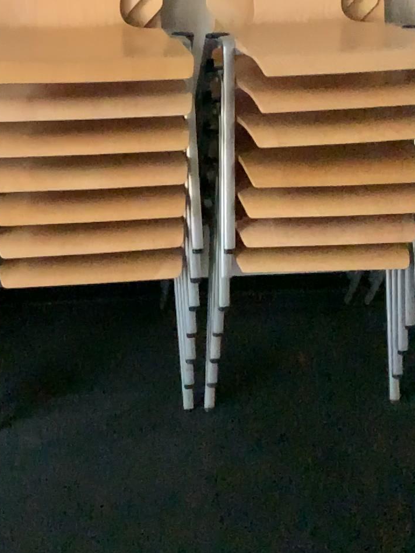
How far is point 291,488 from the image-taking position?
2.15 meters

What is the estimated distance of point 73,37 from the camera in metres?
1.87

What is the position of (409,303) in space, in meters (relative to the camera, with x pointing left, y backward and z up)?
(-0.52, -2.42, -0.07)

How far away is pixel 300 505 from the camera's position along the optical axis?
2107 millimetres

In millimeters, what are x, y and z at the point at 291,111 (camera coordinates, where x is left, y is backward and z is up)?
(-176, -1921, 343)

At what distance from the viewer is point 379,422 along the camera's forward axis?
2363mm

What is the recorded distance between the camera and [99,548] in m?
1.97

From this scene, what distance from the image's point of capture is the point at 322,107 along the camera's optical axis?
1921 mm

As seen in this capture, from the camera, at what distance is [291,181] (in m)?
2.01

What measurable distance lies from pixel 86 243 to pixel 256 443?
0.66 meters

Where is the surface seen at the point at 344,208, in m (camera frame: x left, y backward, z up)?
(-0.30, -2.06, 0.15)

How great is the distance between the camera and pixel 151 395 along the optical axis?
7.88 feet

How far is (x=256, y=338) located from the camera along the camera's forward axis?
2.63 metres
